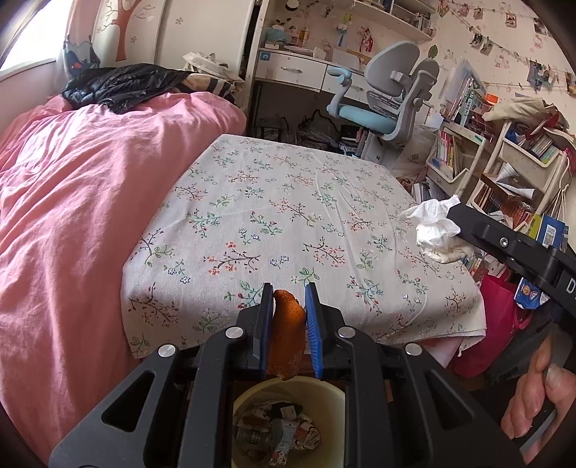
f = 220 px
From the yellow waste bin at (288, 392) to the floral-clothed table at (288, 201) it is 34.3 cm.
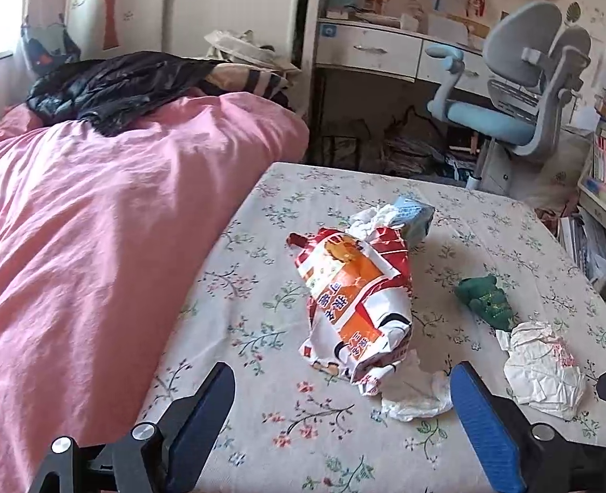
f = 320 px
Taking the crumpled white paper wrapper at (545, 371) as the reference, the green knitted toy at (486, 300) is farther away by 7.2 cm.
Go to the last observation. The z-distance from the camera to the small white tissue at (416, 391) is 19.6 cm.
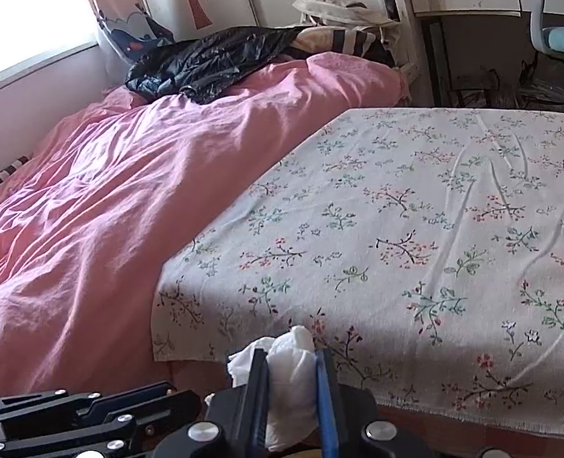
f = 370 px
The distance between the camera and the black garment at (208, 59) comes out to 107.8 cm.
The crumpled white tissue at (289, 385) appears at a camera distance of 11.8 cm.
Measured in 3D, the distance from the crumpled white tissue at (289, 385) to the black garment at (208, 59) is 115.3 cm.
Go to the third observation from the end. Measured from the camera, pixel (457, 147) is 82.1 cm away.
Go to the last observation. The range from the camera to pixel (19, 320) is 29.8 cm.
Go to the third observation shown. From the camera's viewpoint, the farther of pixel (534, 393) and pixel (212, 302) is pixel (212, 302).
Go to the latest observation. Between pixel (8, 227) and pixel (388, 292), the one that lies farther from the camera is pixel (8, 227).
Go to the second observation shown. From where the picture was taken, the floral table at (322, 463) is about 15.6 cm away.
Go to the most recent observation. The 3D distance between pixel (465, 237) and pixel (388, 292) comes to 9.1 cm.
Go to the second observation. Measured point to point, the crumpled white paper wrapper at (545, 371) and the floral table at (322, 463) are 18.7 cm apart.
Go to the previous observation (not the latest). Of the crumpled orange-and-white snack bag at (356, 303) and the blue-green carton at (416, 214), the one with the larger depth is the blue-green carton.
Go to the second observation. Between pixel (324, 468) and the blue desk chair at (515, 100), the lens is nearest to pixel (324, 468).
